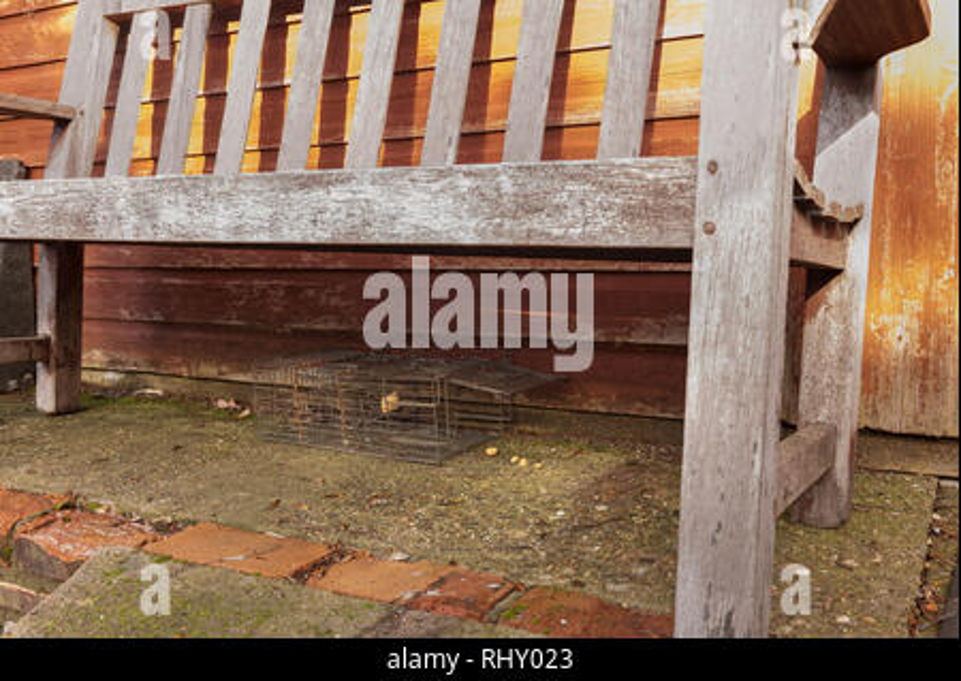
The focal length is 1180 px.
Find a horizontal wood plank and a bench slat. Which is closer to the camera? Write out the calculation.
Horizontal wood plank: pixel (804, 462), depth: about 139.9 cm
Bench slat: pixel (131, 92), depth: about 191.9 cm
Comparison: 139.9 < 191.9
Closer to the camera: horizontal wood plank
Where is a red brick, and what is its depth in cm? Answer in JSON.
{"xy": [242, 551], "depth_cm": 142.3}
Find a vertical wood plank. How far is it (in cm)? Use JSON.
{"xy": [846, 291], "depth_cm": 158.3}
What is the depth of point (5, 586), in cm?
145.8
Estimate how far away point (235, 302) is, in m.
2.45
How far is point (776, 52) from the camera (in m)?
1.18
